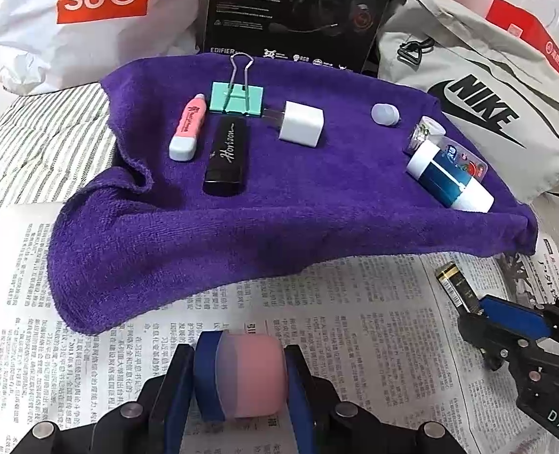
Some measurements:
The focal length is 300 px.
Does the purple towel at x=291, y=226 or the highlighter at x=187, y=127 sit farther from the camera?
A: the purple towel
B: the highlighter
B
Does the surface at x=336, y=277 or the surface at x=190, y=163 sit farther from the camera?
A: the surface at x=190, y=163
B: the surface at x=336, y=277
A
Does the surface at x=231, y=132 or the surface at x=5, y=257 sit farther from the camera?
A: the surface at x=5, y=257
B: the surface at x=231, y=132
B
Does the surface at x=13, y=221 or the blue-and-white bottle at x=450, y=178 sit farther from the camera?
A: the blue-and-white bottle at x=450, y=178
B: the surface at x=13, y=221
A
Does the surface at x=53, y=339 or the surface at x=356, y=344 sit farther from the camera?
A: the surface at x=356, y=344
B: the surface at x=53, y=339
A
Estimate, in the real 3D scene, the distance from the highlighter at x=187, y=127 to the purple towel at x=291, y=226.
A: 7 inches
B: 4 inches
B
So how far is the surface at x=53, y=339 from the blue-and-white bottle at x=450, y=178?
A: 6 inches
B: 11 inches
B
